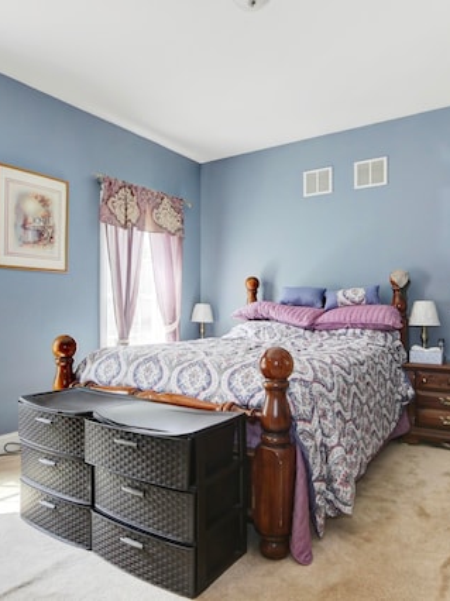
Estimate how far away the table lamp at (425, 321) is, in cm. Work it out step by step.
Endpoints: (419, 299), (427, 346)
Real size ≈ 38.8 cm
Apparent size = √((427 − 419)² + (346 − 299)²) = 48 px
Focal length ≈ 440 px
Depth = focal length × real size ÷ apparent size = 440 × 38.8 ÷ 48 = 355.7 cm
